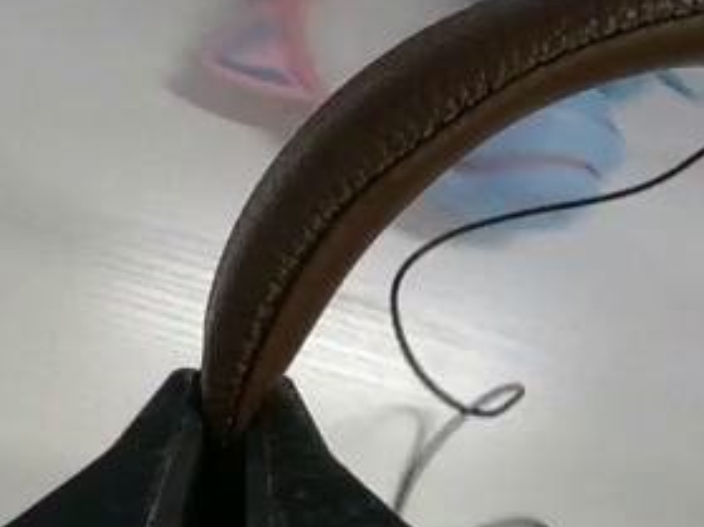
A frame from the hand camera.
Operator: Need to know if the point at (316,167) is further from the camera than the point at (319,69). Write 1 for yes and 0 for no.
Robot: 0
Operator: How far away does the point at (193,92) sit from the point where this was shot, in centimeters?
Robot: 45.2 centimetres
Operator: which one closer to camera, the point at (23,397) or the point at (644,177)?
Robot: The point at (23,397)
